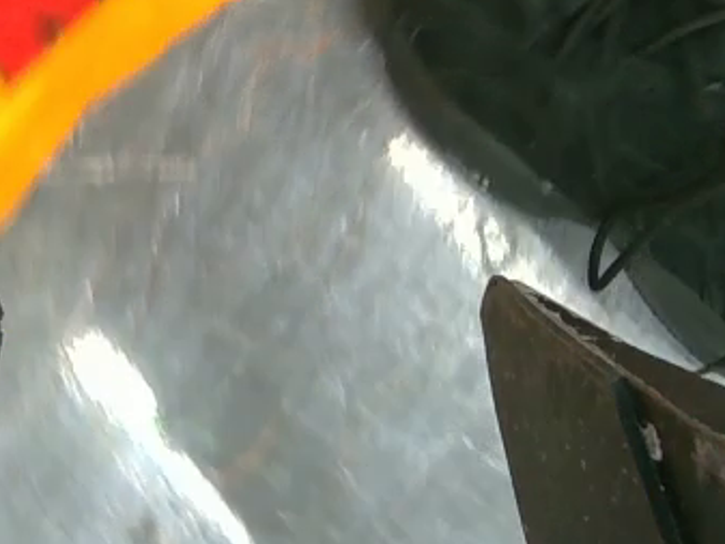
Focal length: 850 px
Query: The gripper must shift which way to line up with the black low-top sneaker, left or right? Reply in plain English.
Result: My answer: right.
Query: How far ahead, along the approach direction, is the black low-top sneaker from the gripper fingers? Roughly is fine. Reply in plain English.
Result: Something like 135 mm.
